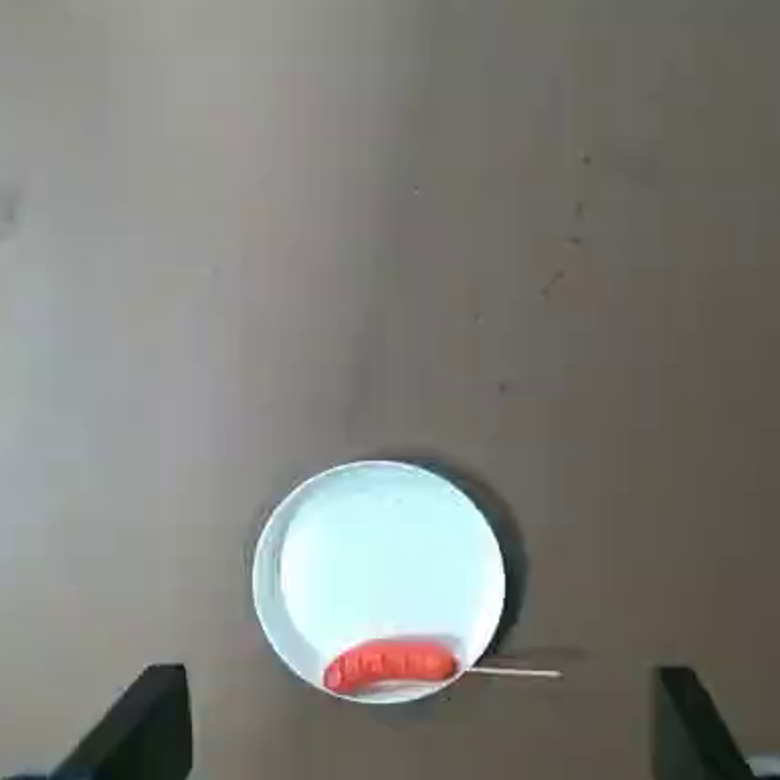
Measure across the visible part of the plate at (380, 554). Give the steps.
Actual size: about 18.2 cm
Edge pixels: (253, 588), (499, 553)
Apparent size = sqrt((499 - 253)^2 + (588 - 553)^2) = 248 px
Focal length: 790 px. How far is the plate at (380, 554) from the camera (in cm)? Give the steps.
Distance = focal length * actual size / apparent size = 790 * 18.2 / 248 = 58.0 cm
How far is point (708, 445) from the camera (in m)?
0.575
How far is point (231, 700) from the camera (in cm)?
59.8
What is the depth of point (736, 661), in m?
0.593
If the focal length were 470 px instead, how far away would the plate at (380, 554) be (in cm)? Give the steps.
Distance = focal length * actual size / apparent size = 470 * 18.2 / 248 = 34.5 cm
